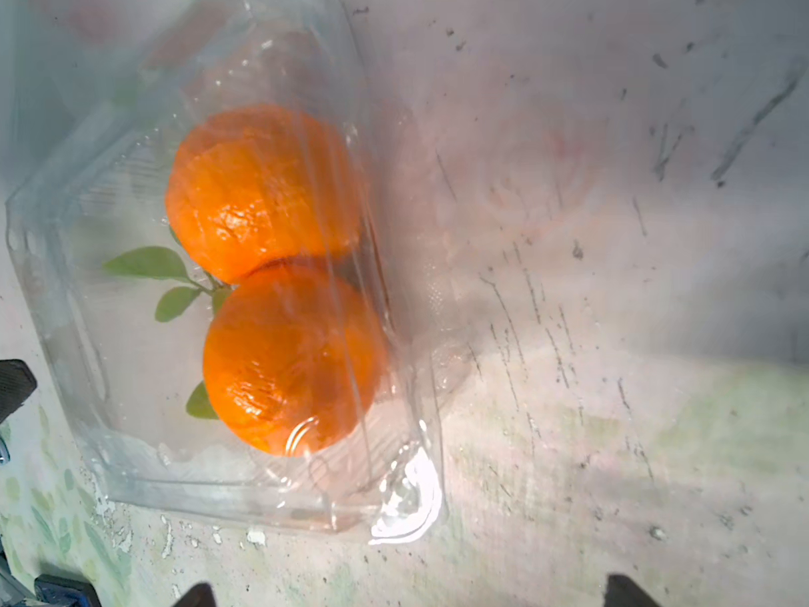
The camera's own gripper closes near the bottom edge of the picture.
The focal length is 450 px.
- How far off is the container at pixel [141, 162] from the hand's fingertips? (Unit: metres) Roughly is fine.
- 0.25 m
